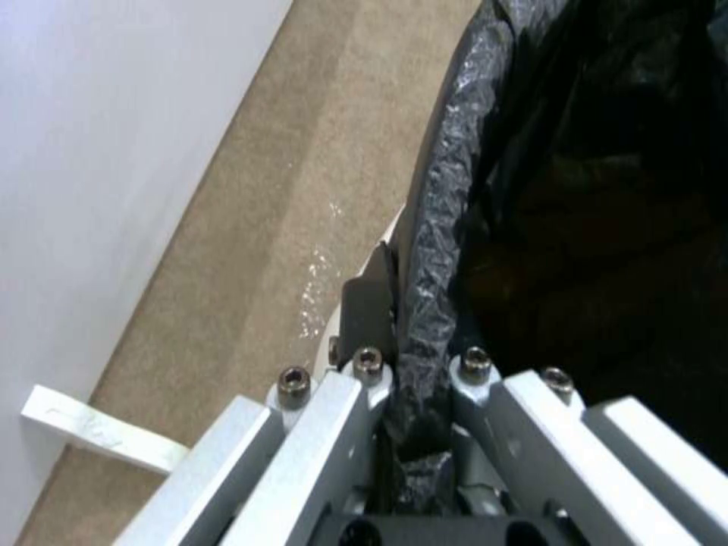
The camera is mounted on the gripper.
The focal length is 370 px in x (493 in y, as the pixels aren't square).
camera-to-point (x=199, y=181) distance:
22.9 inches.
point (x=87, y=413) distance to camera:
14.9 inches.
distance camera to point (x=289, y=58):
29.7 inches.
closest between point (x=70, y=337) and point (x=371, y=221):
Point (x=70, y=337).
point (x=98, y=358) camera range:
17.2 inches.
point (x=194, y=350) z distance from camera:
19.3 inches.
